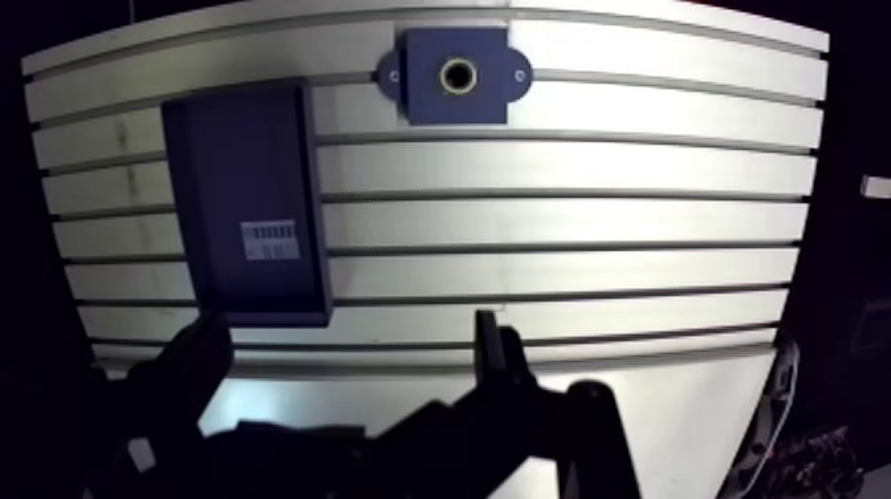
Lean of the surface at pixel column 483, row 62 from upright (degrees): 88°
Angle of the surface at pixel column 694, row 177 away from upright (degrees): 90°
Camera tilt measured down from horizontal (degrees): 67°
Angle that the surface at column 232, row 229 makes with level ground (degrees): 0°
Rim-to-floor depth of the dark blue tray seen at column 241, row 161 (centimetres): 2.2 centimetres
